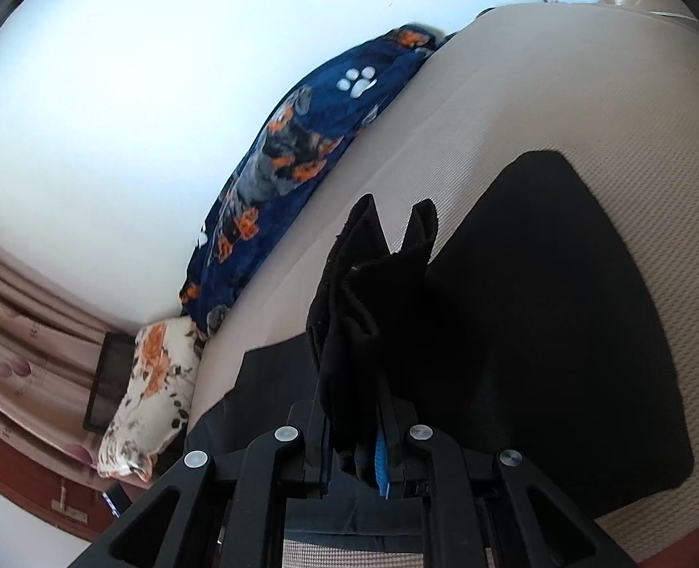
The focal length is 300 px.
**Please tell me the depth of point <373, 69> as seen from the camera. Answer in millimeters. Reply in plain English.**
Its depth is about 452 mm.

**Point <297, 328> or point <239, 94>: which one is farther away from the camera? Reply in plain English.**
Point <239, 94> lies farther out.

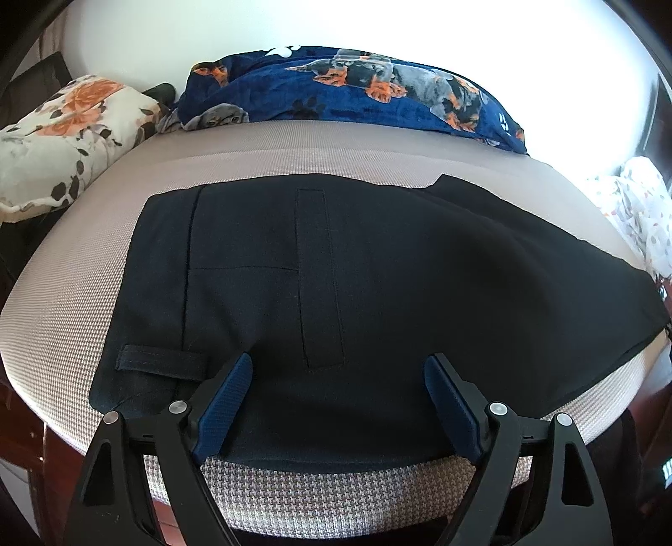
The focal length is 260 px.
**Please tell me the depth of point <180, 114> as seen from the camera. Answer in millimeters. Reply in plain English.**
Its depth is about 375 mm.

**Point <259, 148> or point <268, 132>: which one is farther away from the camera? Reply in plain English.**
Point <268, 132> lies farther out.

